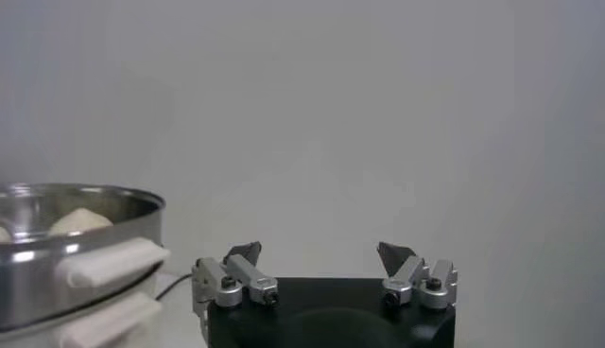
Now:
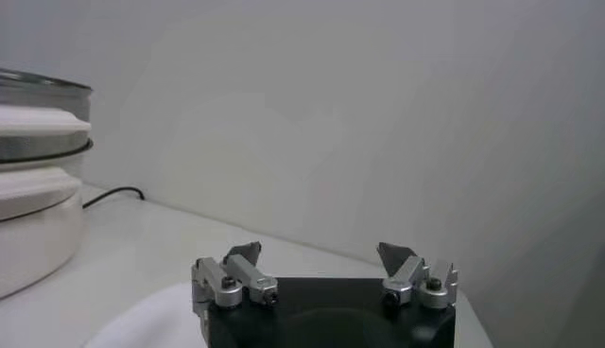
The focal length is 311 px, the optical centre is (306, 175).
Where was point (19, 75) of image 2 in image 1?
[101, 189]
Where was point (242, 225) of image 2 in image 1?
hidden
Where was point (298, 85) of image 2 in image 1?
[352, 163]
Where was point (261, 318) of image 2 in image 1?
on the gripper
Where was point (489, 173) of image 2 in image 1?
[580, 243]
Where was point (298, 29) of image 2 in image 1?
[346, 110]
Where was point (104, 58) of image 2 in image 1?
[165, 151]
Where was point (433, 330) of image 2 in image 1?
on the gripper
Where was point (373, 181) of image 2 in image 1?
[443, 256]
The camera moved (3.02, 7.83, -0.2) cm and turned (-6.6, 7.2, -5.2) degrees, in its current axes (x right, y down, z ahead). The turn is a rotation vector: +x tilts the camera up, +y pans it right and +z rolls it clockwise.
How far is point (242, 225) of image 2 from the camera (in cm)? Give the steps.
Same point in image 1: hidden, so can't triangulate
Estimated depth ≈ 60.5 cm
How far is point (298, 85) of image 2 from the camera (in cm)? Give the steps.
Same point in image 1: (352, 163)
Lens distortion: small
Without the rotation = (352, 163) rotated by (6.6, -7.2, 5.2) degrees = (315, 130)
Disparity in y = 130 - 85 = 45 px
Pixels from centre = 130 - 175 = -45 px
Depth = (focal length × move down - pixels from centre × move ahead) / disparity = (311 × 7.83 - (-45) × (-0.2)) / 45 = (2435.13 - 9) / 45 = 2426.13 / 45 = 53.9 cm
